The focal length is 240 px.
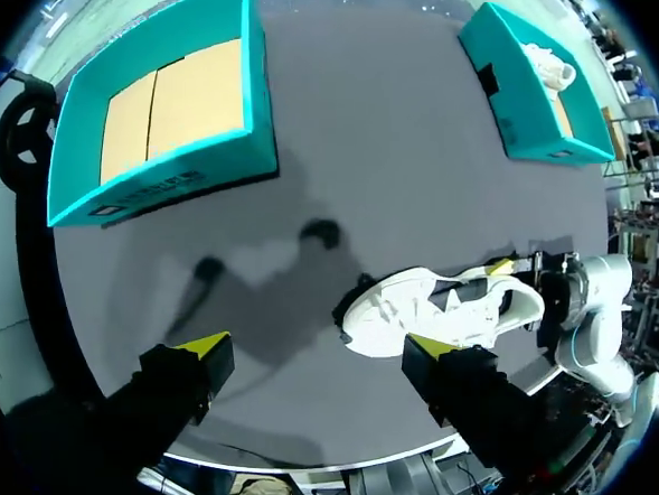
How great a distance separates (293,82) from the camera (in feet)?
0.960

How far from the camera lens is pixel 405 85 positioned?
0.300 meters

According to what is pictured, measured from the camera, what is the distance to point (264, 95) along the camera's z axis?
0.824ft

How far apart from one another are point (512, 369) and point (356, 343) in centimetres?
43.0

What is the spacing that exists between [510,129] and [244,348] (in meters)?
0.578

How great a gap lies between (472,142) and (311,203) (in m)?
0.286

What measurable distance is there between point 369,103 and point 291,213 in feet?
0.660

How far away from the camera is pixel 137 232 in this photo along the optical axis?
0.981ft

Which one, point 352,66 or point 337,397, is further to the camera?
point 337,397

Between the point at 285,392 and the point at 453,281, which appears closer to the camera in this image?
the point at 453,281

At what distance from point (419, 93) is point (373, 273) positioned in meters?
0.297

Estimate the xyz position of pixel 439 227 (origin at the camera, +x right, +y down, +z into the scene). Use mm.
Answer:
(162, -30, 324)

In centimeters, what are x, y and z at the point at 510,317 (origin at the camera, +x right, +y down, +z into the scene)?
(27.2, 10.3, 26.7)

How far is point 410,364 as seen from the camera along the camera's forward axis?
91mm

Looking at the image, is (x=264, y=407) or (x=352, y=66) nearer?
(x=352, y=66)

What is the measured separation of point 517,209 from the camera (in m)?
0.329

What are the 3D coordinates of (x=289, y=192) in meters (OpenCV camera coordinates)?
(-0.054, -0.074, 0.309)

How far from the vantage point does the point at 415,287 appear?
0.920ft

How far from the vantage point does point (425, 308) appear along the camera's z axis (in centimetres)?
26.3

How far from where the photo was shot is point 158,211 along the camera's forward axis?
0.299 meters

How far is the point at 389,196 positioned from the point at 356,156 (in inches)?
2.86
